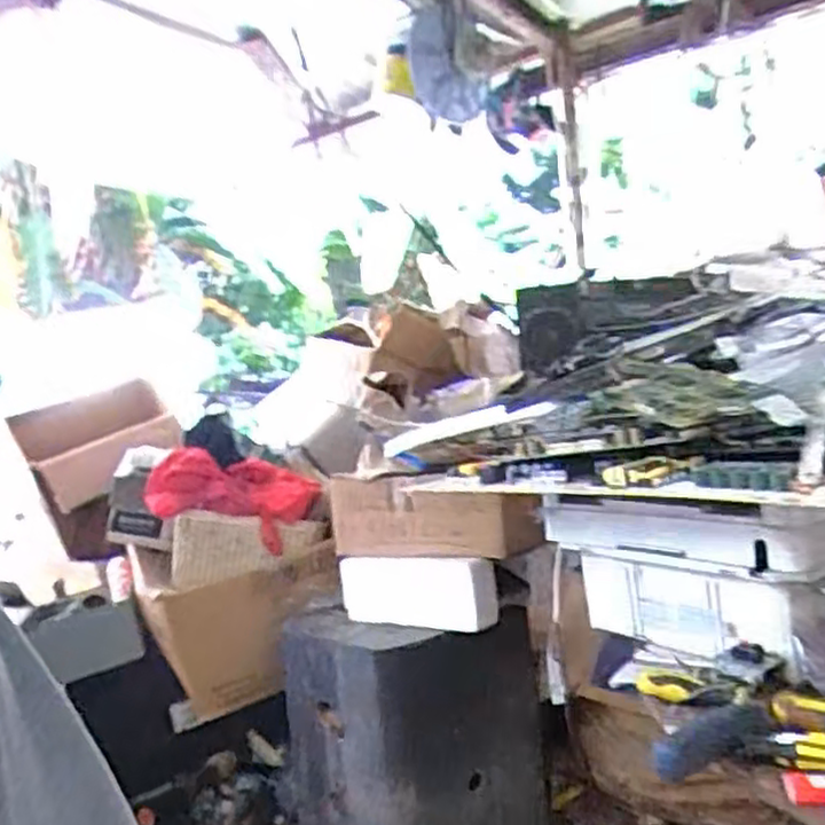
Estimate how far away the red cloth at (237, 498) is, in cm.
144.0
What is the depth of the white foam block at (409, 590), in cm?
121.0
